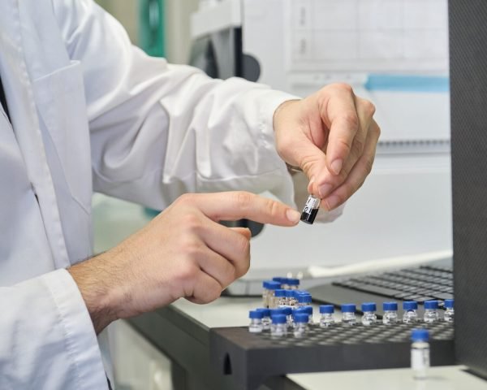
Would you mind estimating how wide the small glass vial located at 420,353 is? -> Around 1.2 centimeters.
Along whichever side is longest, how long is the small glass vial located at 420,353? -> Around 3.3 centimeters.
